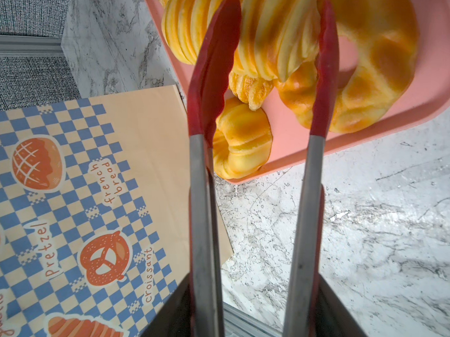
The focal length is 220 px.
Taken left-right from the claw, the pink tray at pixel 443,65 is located 12 centimetres to the right.
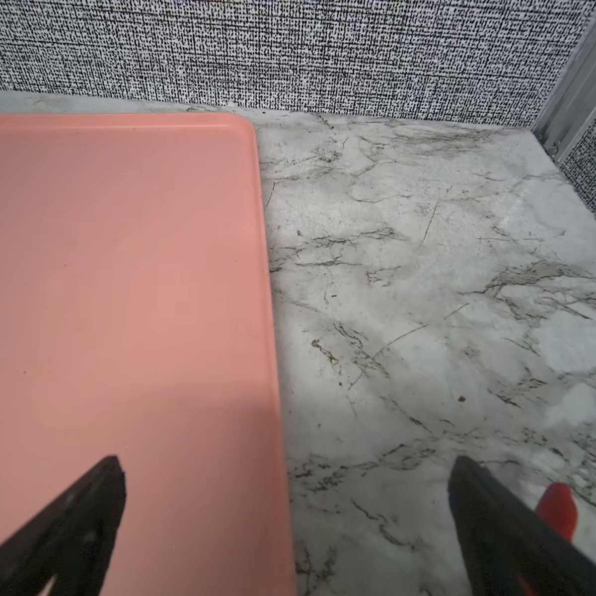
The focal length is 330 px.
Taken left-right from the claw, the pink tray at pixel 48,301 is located 14 centimetres to the left.
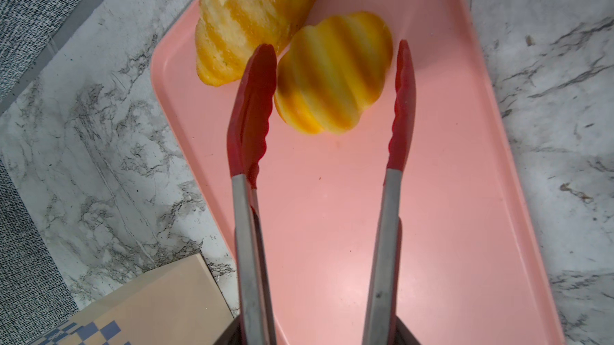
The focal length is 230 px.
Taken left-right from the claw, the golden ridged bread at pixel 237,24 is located 5 centimetres to the left.
